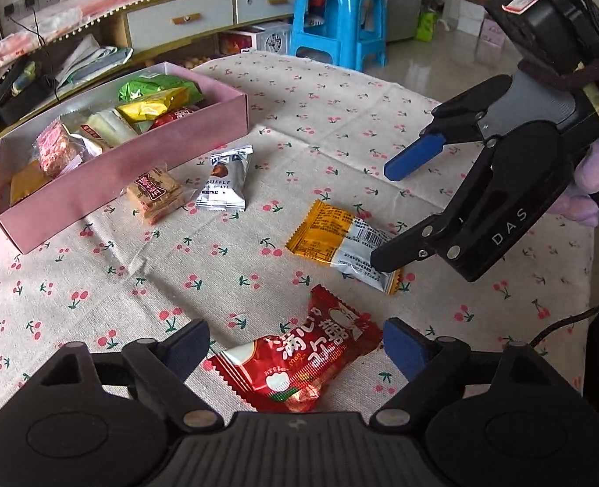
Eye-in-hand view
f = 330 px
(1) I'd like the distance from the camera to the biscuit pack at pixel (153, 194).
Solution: 0.224m
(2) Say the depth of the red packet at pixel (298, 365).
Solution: 0.141m
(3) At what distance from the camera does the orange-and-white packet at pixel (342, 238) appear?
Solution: 0.211m
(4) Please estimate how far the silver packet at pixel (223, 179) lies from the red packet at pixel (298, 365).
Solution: 0.157m
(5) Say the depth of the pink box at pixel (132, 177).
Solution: 0.250m
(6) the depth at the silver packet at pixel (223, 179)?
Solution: 0.243m
